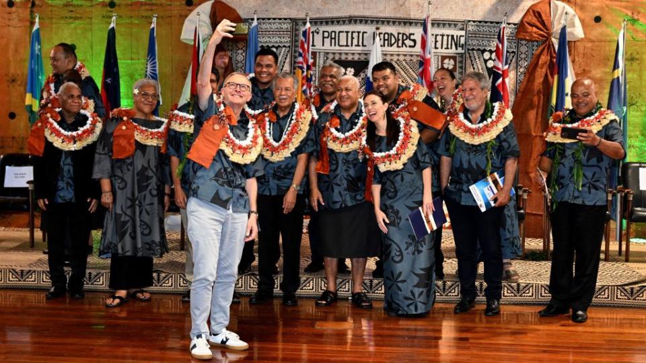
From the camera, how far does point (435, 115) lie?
17.8 ft

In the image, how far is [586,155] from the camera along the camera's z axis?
512 cm

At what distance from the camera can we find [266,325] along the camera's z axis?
498 cm

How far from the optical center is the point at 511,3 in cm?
835

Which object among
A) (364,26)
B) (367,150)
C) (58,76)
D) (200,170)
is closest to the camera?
(200,170)

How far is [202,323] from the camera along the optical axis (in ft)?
13.9

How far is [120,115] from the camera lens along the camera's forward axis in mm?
5336

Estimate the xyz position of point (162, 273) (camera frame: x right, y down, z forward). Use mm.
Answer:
(-1149, 657, 5898)

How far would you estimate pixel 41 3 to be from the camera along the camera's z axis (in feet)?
28.8

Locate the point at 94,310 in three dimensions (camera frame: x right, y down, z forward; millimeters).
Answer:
(-1472, 830, 5309)

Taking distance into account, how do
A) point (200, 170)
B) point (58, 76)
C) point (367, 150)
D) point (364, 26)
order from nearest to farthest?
point (200, 170)
point (367, 150)
point (58, 76)
point (364, 26)

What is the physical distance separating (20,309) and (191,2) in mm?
4270

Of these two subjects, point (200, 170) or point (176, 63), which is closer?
point (200, 170)

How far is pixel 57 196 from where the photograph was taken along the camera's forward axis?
5.53 metres

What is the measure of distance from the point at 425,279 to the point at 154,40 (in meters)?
4.55

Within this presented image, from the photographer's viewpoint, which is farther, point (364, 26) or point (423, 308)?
point (364, 26)

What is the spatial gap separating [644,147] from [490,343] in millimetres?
4588

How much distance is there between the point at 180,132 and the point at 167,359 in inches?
62.3

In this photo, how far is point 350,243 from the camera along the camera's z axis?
531 centimetres

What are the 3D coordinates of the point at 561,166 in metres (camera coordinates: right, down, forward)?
(1.50, -0.10, 5.19)

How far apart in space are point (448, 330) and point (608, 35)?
4.67 metres

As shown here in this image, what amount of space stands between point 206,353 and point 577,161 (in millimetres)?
2564

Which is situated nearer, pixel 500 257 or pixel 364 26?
pixel 500 257
